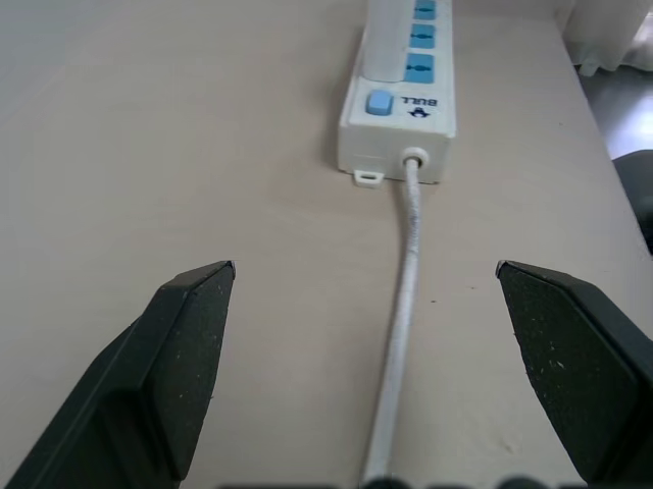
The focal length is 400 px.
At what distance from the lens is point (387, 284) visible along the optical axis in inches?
6.74

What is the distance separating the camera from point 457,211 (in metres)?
0.201

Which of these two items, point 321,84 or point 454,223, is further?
point 321,84

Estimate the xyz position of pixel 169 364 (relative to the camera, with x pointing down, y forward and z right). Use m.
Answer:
(0.019, 0.064, -0.025)

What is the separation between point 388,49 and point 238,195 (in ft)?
0.343

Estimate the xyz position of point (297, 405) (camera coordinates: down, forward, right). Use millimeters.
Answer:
(54, 136, -10)

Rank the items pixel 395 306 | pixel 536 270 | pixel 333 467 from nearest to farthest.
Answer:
pixel 536 270, pixel 333 467, pixel 395 306

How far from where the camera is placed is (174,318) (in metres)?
0.068

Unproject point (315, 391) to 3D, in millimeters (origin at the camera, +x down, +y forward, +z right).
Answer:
(51, 141, -4)

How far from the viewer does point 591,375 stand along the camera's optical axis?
6.7 centimetres

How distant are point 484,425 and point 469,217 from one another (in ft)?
0.327

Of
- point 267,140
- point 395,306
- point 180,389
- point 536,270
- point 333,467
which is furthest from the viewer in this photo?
point 267,140

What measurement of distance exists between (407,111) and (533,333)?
5.58 inches

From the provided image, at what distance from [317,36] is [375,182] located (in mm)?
171

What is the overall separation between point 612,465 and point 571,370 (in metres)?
0.015

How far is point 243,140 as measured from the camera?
225 millimetres

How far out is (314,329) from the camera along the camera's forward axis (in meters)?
0.156

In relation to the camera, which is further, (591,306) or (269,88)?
(269,88)

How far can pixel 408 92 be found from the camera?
0.679ft

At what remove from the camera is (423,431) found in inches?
5.31

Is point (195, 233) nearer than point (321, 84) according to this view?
Yes

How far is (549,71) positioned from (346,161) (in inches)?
7.84

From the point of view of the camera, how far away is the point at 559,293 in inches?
2.99
